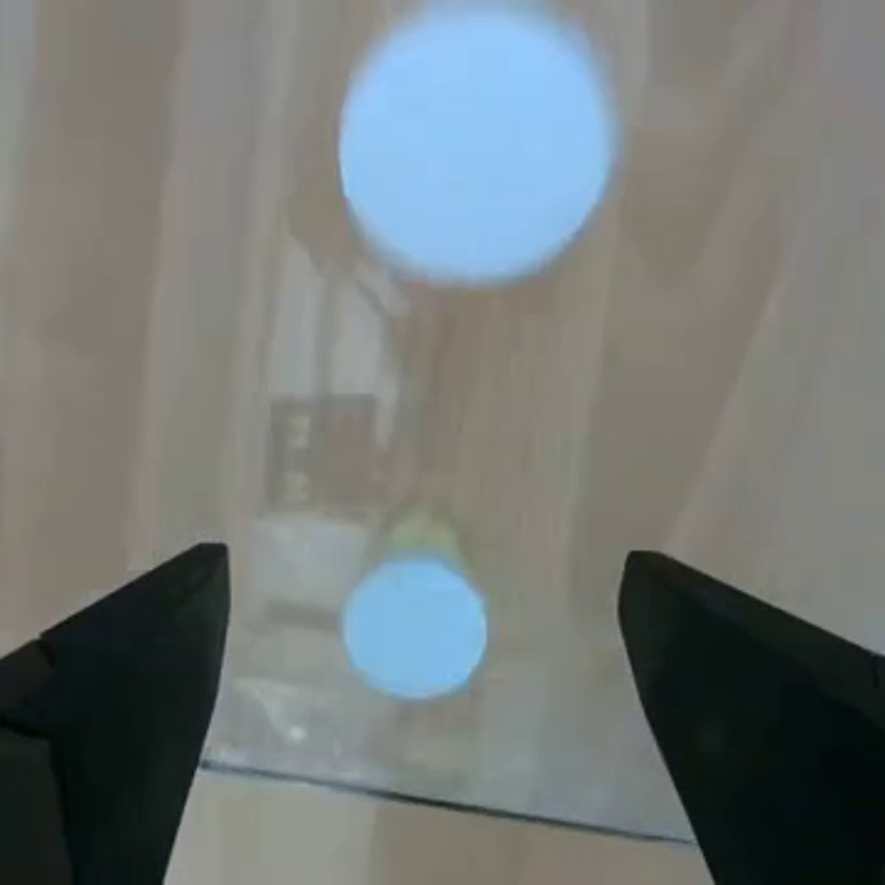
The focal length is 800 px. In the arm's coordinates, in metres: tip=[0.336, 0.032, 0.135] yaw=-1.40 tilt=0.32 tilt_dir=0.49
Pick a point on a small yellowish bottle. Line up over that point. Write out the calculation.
Small yellowish bottle: at (419, 623)
Spot straight below the gripper: (433, 549)
Error right in the image ≈ -0.002 m
Error up in the image ≈ -0.014 m
Image right, in the arm's axes = (cos(yaw), sin(yaw)) = (cos(-1.40), sin(-1.40)) = (0.170, -0.985)
Image up, in the arm's axes = (-sin(yaw), cos(yaw)) = (0.985, 0.170)
Move = error right × image right + error up × image up = -0.002 × (0.170, -0.985) + (-0.014) × (0.985, 0.170) = (-0.014, 0.000) m
Target = tip + move = (0.336, 0.032) + (-0.014, 0.000) = (0.322, 0.032) m
Distance to move = √((-0.014)² + 0.000²) = 0.014 m
Lined up to begin with (within 0.02 m)? 0.014 < 0.02, so yes
